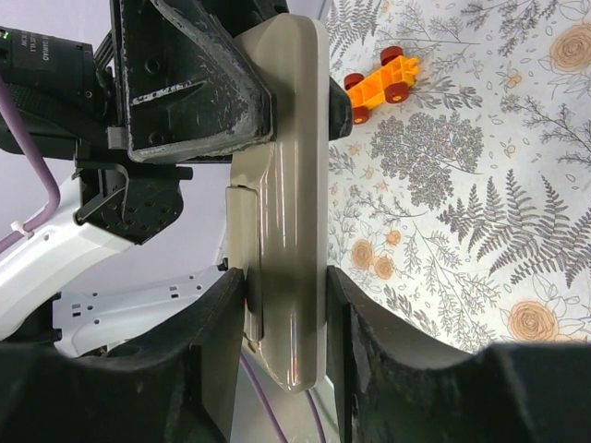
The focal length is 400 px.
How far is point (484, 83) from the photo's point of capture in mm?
401

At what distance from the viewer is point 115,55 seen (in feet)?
0.579

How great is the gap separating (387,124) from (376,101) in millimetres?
32

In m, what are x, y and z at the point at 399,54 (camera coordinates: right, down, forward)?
(0.120, -0.193, 0.466)

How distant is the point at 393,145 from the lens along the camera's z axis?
0.490 meters

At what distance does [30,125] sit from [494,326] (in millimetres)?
403

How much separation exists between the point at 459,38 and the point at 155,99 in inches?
15.12

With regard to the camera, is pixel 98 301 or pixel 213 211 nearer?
pixel 98 301

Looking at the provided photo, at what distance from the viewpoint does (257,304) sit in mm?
146

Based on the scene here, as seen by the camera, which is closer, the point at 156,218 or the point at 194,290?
the point at 156,218

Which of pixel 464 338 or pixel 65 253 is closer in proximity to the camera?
pixel 65 253

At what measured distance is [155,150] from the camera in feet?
0.501

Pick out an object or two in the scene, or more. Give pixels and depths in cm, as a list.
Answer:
- remote (285, 175): 12.9 cm

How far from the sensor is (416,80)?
0.469m

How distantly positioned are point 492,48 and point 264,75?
361 mm

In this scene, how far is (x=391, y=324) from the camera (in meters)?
0.089

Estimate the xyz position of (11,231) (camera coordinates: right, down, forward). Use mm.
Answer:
(-462, 16, 635)

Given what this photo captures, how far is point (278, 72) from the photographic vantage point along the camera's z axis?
4.85 inches
